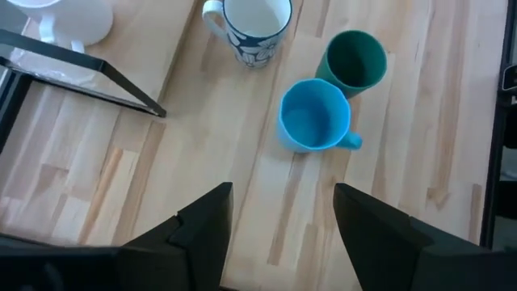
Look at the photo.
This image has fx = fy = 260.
Query: If the camera image is displayed rotated a half-turn, which side, right or left, would the white mug at (x=76, y=20) be on relative to the blue mug at (x=315, y=114)?
Result: right
Query: Suppose each object is pasted where the other one was. Is the blue mug at (x=315, y=114) now to the right or left of the white mug at (x=76, y=20)?
Result: left
Query: If you scatter-plot the objects' pixel coordinates on matplotlib's default y-up axes without inverting them, which of the white mug at (x=76, y=20) or the blue mug at (x=315, y=114) is plotted higher?
Result: the blue mug
Query: A graduated filter darkens the photo progressively toward its bottom edge. Which of the blue mug at (x=315, y=114) or the white mug at (x=76, y=20) gets darkened more?
Result: the blue mug
